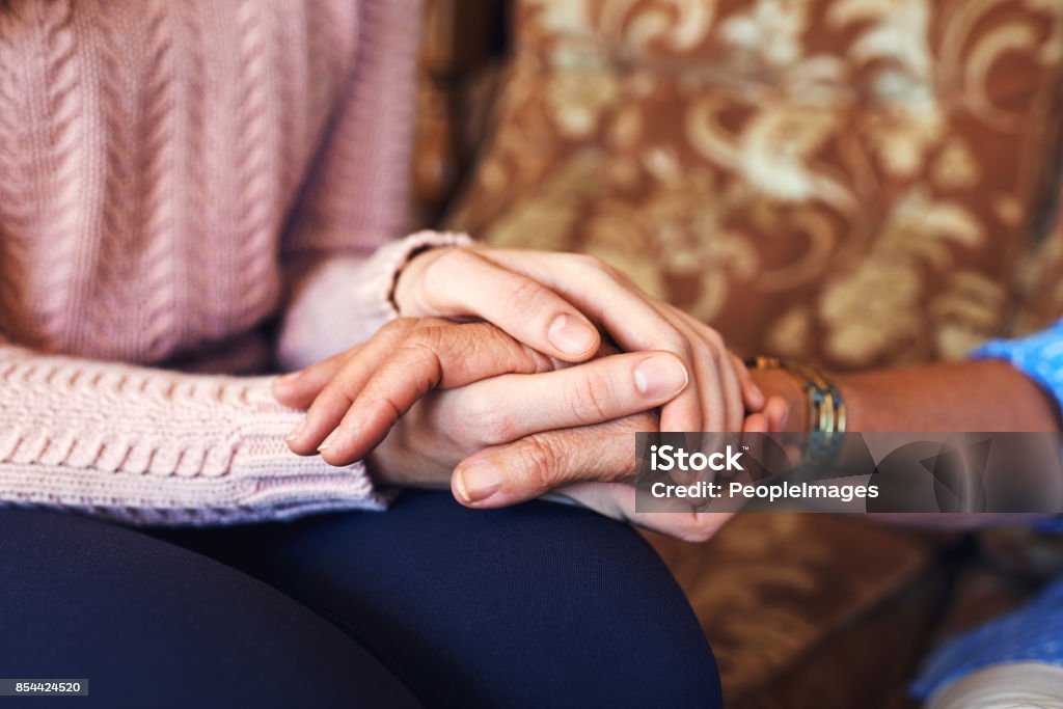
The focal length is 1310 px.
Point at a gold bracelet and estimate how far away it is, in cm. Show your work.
Position in the image: (817, 416)
Endpoints: (798, 362), (829, 469)
Size in pixels = √((829 − 798)² + (469 − 362)²) = 111 px
Physical size ≈ 4.9 cm
Distance = focal length × physical size ÷ size in pixels = 1310 × 4.9 ÷ 111 = 57.8 cm
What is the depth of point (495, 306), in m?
0.51
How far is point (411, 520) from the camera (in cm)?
52.3
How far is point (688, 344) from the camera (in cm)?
52.0
